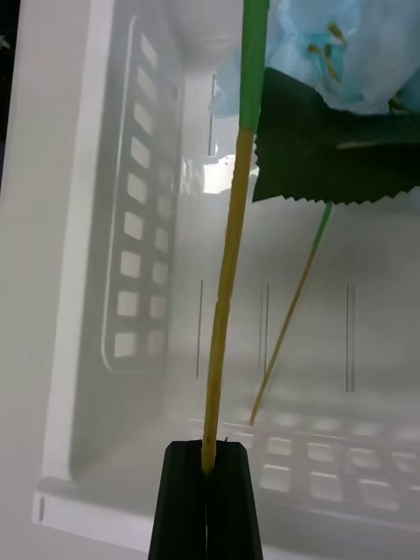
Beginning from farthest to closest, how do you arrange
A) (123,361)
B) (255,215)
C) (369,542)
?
(255,215) > (123,361) > (369,542)

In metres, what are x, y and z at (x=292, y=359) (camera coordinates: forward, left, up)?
(0.249, -0.061, -0.057)

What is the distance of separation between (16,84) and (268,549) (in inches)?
17.84

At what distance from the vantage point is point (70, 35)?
1.154ft

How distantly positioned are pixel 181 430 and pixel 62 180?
0.25 m

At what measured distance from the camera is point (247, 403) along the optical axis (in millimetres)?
252

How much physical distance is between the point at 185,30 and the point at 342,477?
34.1 centimetres

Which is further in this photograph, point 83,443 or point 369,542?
point 83,443

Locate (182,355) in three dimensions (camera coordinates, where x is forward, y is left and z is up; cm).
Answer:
(26.8, 2.0, -5.9)

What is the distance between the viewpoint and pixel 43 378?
1.004ft

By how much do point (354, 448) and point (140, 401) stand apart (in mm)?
146

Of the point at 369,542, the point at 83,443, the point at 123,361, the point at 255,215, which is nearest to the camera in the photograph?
the point at 369,542

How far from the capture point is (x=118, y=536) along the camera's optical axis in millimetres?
165

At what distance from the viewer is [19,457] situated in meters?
0.30

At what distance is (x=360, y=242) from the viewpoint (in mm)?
248

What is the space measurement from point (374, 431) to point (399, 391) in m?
0.03

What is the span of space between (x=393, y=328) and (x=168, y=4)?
294mm

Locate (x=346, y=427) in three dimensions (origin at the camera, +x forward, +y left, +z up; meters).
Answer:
(0.232, -0.094, -0.100)

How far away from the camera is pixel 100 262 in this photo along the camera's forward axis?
204 mm

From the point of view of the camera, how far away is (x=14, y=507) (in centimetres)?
29.6

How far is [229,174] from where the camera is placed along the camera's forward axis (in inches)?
10.96

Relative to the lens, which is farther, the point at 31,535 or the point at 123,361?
the point at 31,535

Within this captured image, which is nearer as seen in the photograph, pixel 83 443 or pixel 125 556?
pixel 83 443
